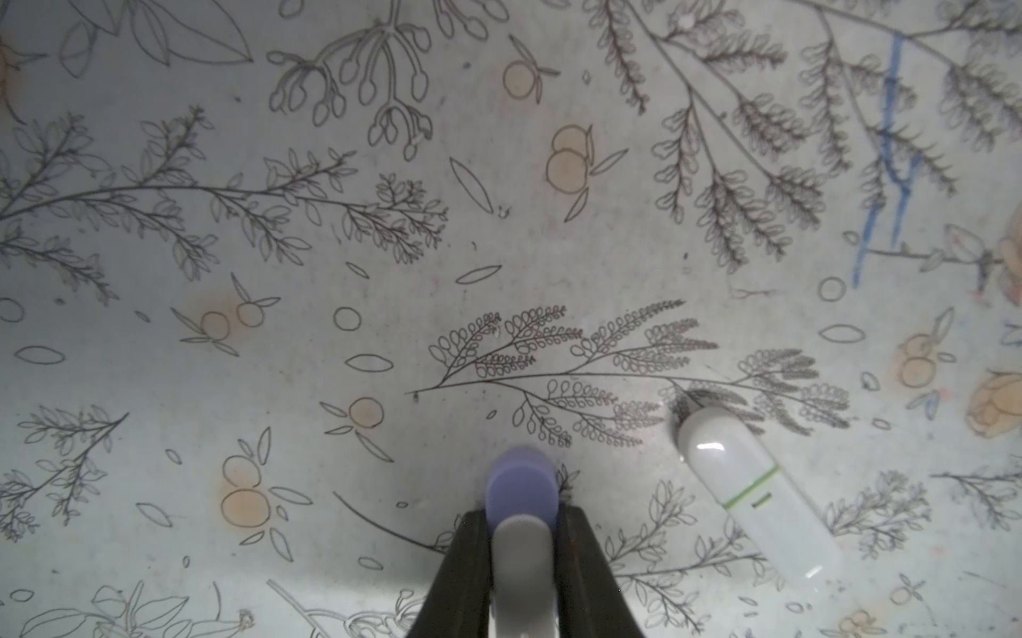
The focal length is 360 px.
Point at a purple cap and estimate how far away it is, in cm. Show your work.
Pixel: (519, 489)
Endpoints: (485, 489), (558, 486)
Span in pixels = √((558 − 485)² + (489 − 486)²) = 73 px
Physical span ≈ 1.7 cm
Depth = focal length × physical span ÷ span in pixels = 360 × 1.7 ÷ 73 = 8.4 cm
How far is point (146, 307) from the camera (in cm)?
8.1
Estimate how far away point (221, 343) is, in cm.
8.3
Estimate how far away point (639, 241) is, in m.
0.08
